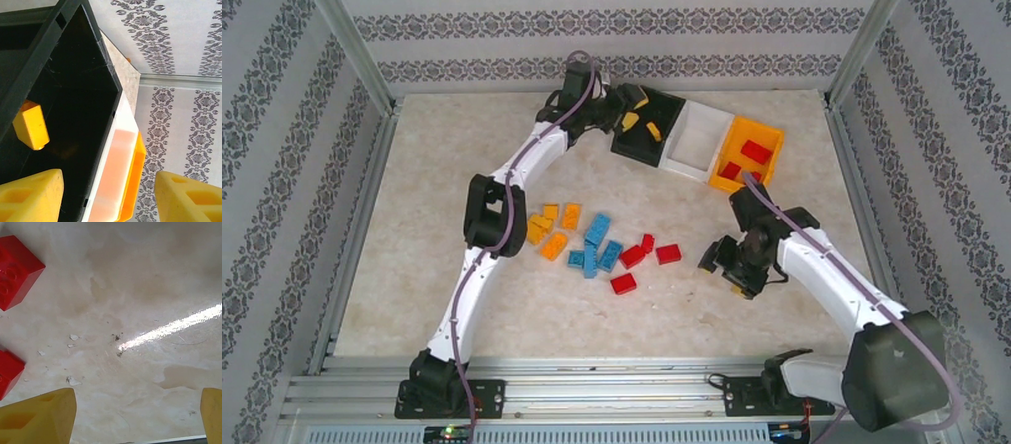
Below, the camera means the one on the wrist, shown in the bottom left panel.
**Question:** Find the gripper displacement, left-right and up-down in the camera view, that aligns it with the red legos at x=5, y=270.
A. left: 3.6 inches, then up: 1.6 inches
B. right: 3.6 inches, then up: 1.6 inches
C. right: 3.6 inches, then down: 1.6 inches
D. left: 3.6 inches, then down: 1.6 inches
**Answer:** A

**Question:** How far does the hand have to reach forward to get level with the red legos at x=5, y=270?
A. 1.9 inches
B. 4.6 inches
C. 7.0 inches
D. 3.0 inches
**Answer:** D

